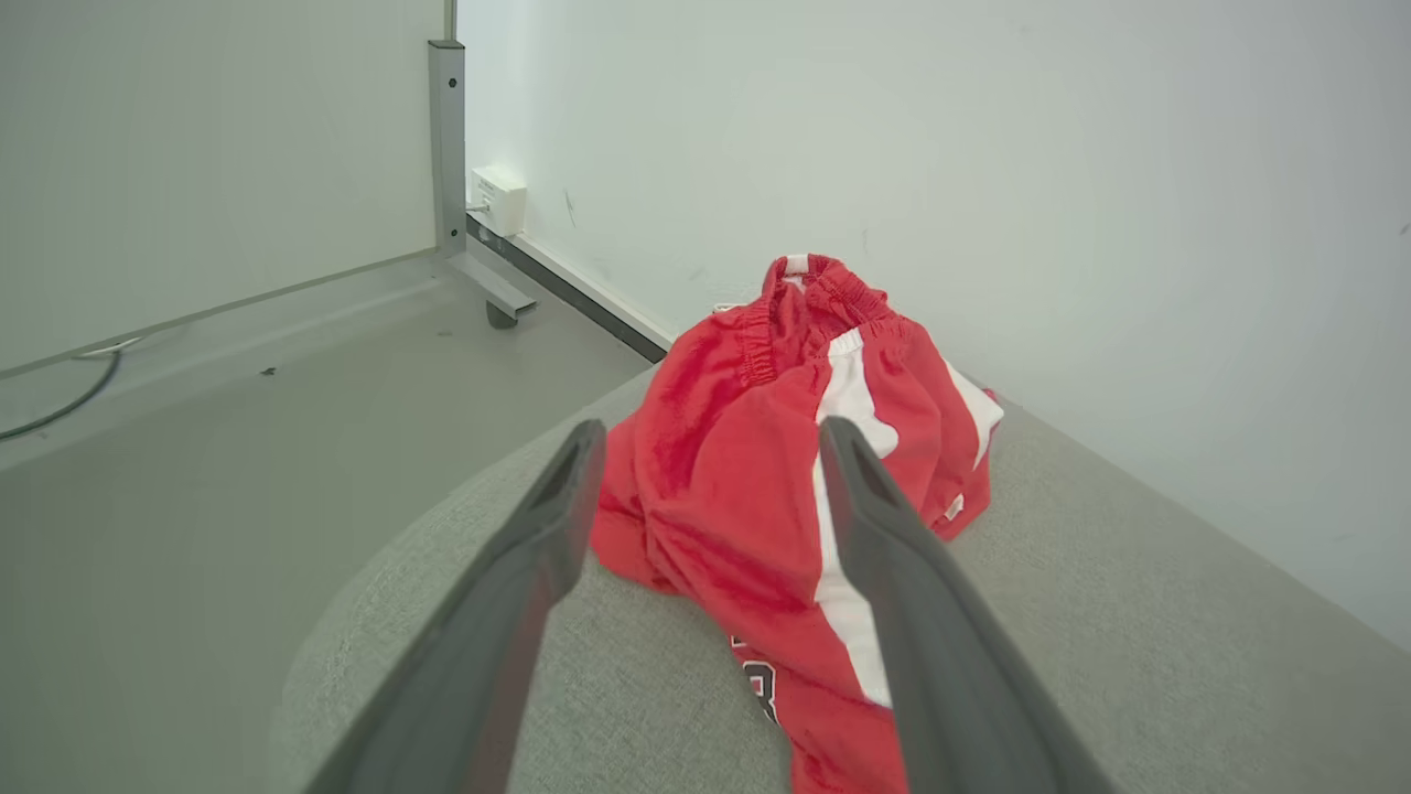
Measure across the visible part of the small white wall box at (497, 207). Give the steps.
Actual size ≈ 11.2 cm
Opposite edges: (496, 234), (499, 166)
Size in the image = √((499 − 496)² + (234 − 166)²) = 68 px
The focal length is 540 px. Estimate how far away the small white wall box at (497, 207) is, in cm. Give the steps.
Distance = focal length × actual size / size in the image = 540 × 11.2 / 68 = 88.9 cm
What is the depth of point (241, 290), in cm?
67.8
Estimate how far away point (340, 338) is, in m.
0.83
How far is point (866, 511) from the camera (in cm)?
8.5
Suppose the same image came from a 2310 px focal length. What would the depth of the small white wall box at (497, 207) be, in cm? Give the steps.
Distance = focal length × actual size / size in the image = 2310 × 11.2 / 68 = 380.5 cm
